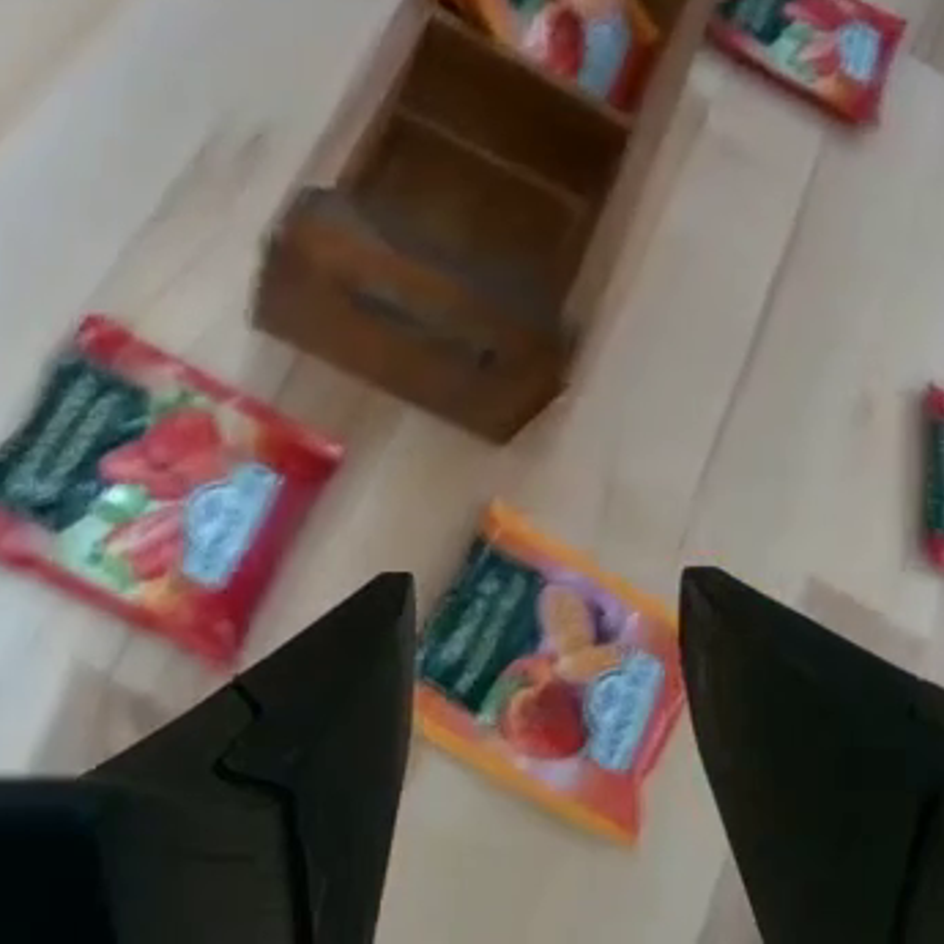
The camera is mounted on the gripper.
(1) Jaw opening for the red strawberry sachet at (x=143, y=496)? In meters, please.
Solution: 0.071 m
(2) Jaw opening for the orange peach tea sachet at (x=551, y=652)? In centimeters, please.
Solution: 7.2 cm
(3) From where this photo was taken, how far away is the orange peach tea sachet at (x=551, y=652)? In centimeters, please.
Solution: 23.8 cm
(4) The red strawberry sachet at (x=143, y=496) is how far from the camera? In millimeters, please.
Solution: 217 mm
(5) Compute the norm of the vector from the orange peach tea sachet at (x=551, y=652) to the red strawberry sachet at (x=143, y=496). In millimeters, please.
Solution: 112 mm
